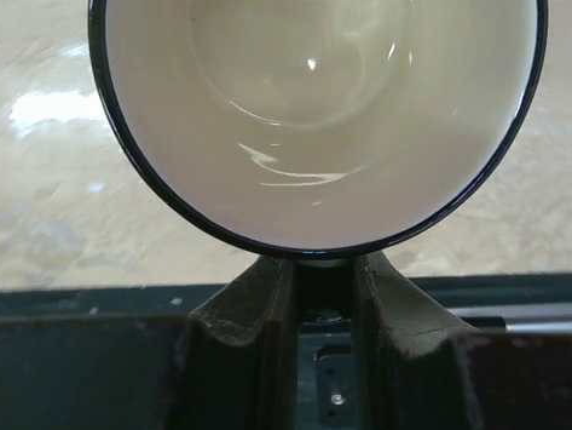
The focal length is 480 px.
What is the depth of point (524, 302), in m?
0.32
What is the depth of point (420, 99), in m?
0.12
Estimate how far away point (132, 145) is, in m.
0.09
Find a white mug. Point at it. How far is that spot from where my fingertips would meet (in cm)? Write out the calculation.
Where the fingertips would meet: pixel (326, 238), depth ≈ 14.9 cm
White mug: pixel (317, 52), depth ≈ 13.5 cm
Forward = object depth - fingertip depth = 13.5 - 14.9 = -1.4 cm
Right of the fingertips ≈ -0.3 cm
Down from the fingertips ≈ -5.4 cm
Straight-line distance = √(forward² + right² + down²) = √((-1.4)² + (-0.3)² + (-5.4)²) = 5.6 cm
